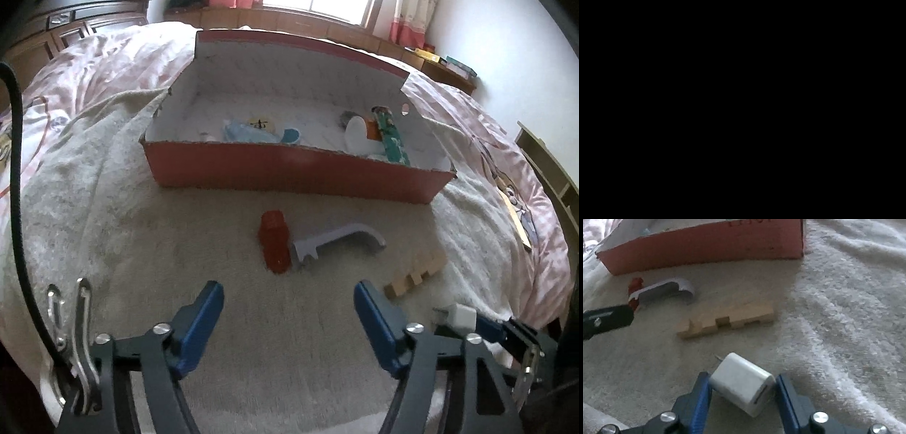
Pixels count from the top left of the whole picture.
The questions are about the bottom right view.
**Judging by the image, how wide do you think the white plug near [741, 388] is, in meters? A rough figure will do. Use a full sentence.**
The width of the white plug near [741, 388] is 0.03 m.

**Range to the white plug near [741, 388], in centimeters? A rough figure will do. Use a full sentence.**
The white plug near [741, 388] appears at a camera distance of 10 cm.

